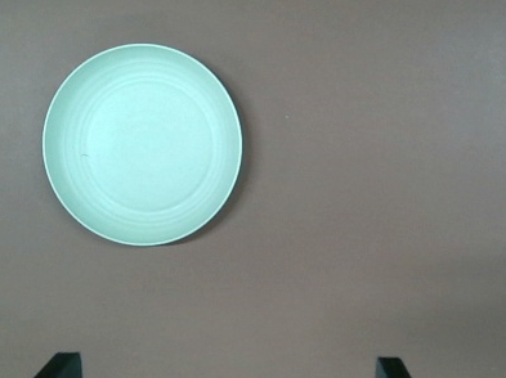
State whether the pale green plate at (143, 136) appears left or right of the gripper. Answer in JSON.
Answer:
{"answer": "left"}
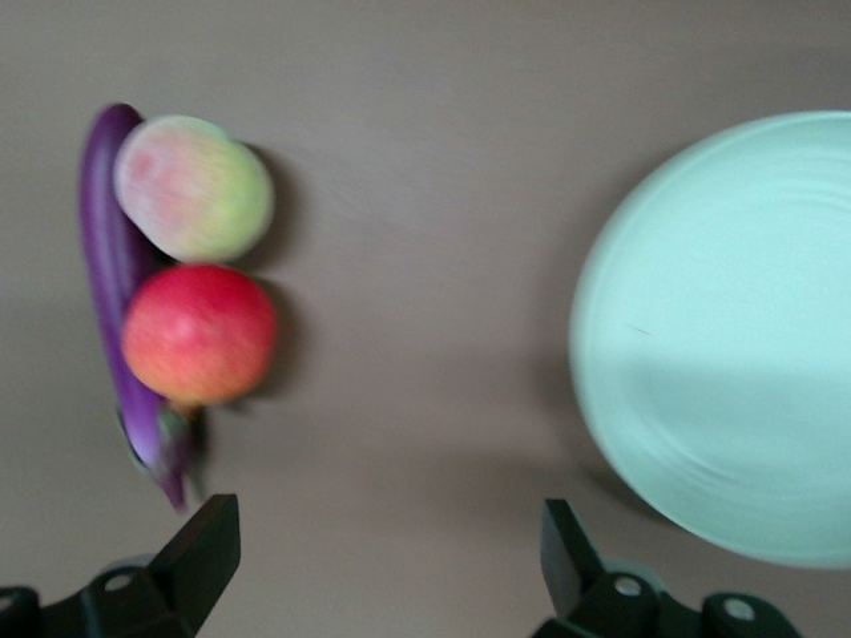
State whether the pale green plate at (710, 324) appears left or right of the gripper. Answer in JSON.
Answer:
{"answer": "right"}
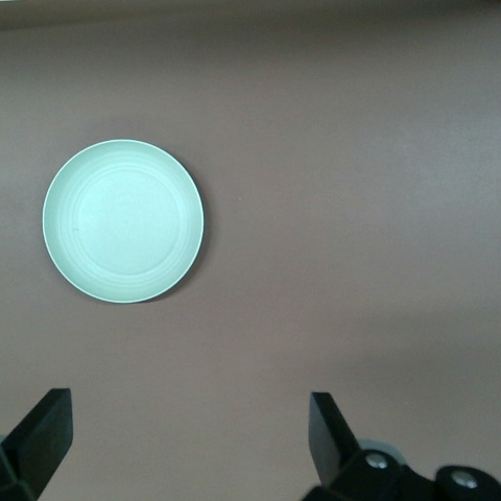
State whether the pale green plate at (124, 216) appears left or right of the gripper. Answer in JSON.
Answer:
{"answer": "left"}
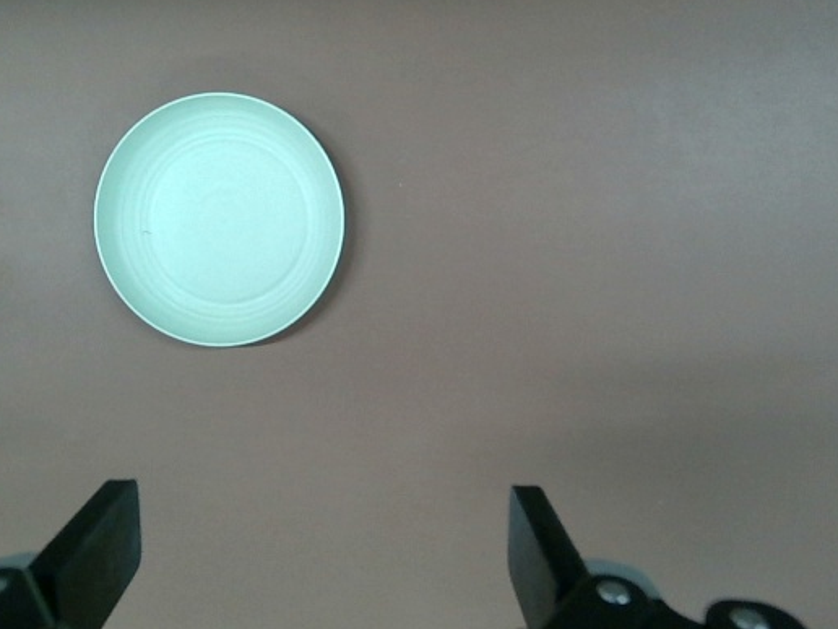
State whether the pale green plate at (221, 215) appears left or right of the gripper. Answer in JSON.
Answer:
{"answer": "left"}
